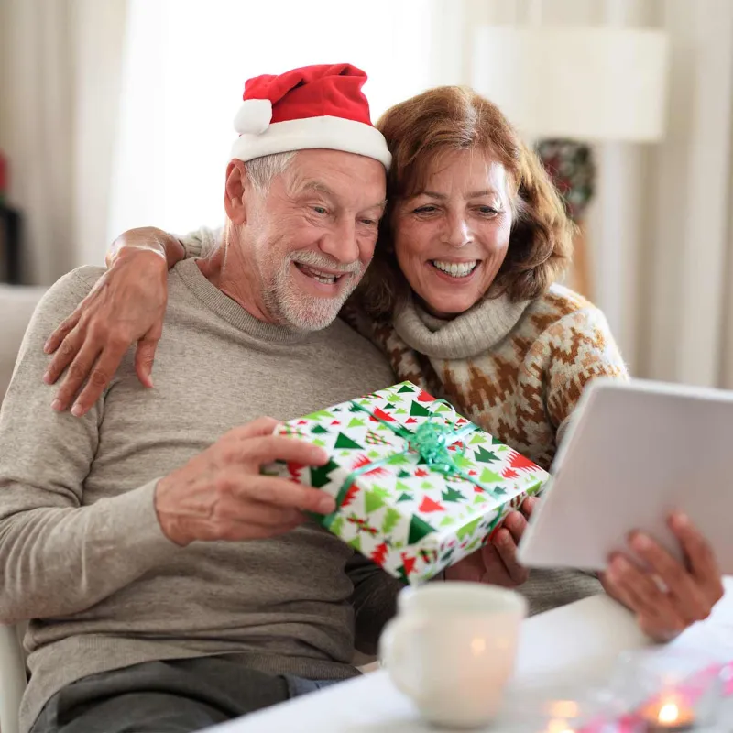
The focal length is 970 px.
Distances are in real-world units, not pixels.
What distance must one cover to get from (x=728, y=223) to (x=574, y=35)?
0.83 m

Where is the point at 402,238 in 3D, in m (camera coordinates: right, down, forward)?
(0.06, -0.20, 1.54)

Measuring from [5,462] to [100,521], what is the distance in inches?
8.0

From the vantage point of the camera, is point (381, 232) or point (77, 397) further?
point (381, 232)

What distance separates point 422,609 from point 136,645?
0.57 meters

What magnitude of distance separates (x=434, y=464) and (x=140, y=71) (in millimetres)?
2714

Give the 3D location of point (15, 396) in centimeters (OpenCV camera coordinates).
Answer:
(-46, 4, 127)

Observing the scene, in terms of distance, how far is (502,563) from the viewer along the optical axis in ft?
4.13

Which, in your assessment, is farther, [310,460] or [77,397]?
[77,397]

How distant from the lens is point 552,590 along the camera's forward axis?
135cm

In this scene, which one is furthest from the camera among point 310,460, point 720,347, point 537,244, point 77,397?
point 720,347

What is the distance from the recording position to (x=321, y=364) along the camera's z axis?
1510 mm

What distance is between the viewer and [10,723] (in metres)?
1.30

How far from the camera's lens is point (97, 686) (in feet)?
3.55

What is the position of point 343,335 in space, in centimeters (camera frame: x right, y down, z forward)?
(-4, -5, 159)

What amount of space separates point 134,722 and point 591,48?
2313 mm

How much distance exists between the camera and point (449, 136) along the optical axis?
147cm

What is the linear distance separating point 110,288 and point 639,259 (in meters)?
2.38

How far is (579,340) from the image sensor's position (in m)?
1.42

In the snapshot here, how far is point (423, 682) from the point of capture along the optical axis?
29.0 inches

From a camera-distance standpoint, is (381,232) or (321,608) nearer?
(321,608)

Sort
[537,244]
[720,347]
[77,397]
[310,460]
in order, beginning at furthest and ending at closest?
[720,347] > [537,244] > [77,397] > [310,460]

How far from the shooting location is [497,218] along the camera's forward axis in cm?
150
